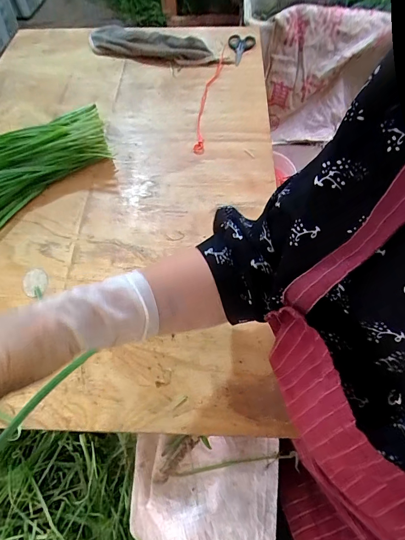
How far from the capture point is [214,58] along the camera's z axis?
0.818m

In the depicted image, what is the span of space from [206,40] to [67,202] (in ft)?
1.946

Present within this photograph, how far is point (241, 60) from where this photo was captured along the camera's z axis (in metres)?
0.826

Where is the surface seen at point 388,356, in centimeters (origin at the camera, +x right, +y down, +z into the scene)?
(13.0, 6.1, 23.9)

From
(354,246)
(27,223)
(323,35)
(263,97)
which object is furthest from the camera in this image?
(323,35)

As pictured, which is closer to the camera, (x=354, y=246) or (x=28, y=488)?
(x=354, y=246)

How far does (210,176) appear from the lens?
0.592 meters

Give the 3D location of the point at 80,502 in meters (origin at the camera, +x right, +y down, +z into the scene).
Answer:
(-0.213, 0.407, 0.600)

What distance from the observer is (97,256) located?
50.7 cm

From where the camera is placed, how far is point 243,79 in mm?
770

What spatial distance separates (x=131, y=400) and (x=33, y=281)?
227 millimetres

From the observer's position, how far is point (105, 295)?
27.1 centimetres

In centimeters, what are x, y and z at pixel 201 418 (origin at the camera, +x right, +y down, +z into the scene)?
(-0.1, 16.8, 38.5)

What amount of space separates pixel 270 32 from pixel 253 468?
1.406 meters

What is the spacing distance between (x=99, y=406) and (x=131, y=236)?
0.802 feet

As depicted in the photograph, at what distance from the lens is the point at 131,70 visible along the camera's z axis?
2.587 ft

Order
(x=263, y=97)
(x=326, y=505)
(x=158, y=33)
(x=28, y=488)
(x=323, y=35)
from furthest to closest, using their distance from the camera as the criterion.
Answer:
(x=323, y=35) > (x=158, y=33) > (x=263, y=97) > (x=28, y=488) > (x=326, y=505)

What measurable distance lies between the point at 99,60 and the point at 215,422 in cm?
84.1

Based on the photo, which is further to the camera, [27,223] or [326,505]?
[27,223]

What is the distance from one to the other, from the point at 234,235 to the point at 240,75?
62.5cm

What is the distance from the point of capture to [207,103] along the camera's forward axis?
713 mm

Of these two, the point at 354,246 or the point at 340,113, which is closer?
the point at 354,246

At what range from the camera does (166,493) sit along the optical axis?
0.411 m
